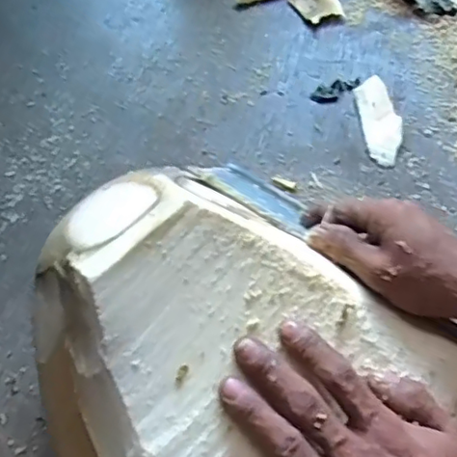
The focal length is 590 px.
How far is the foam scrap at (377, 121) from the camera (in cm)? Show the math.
Edge pixels: (370, 76), (392, 167)
Physical size ≈ 10.9 cm
Size in pixels = sqrt((392 - 370)^2 + (167 - 76)^2) = 94 px
Depth = focal length * physical size / size in pixels = 590 * 10.9 / 94 = 68.4 cm
